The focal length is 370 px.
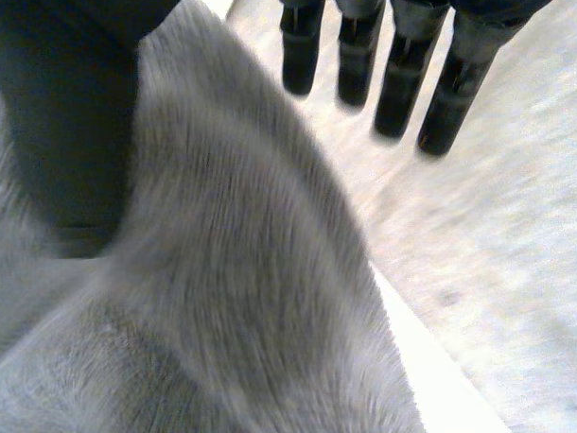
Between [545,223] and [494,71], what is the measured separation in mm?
229

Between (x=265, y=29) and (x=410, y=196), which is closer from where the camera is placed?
(x=410, y=196)

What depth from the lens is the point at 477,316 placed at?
55.8 centimetres

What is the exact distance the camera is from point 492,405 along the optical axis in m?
0.547

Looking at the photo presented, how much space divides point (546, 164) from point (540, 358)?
26.5 centimetres

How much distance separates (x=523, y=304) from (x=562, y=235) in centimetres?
10.8

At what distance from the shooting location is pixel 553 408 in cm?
50.0

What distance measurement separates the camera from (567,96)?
1.578 feet

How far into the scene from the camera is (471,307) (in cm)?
56.2

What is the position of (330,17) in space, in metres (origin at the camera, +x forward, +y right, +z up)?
(0.705, 0.081, 0.382)

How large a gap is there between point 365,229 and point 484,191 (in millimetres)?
206

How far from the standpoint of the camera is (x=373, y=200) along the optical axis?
661mm

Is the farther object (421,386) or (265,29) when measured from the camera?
(265,29)

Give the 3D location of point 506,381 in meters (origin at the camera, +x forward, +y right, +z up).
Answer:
(0.534, 0.314, -0.238)

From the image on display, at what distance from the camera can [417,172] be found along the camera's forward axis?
61.0 centimetres

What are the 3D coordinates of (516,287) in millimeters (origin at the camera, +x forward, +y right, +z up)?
(523, 323, -101)

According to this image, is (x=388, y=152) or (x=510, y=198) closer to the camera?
(x=510, y=198)

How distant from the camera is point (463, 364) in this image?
57.0 cm

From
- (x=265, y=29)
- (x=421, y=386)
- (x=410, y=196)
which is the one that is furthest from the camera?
(x=265, y=29)

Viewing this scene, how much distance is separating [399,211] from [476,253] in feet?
0.446

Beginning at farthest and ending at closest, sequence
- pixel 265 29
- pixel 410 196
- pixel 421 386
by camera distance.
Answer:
1. pixel 265 29
2. pixel 410 196
3. pixel 421 386

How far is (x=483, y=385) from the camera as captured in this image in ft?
1.816

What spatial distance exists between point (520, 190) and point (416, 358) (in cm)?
28.3
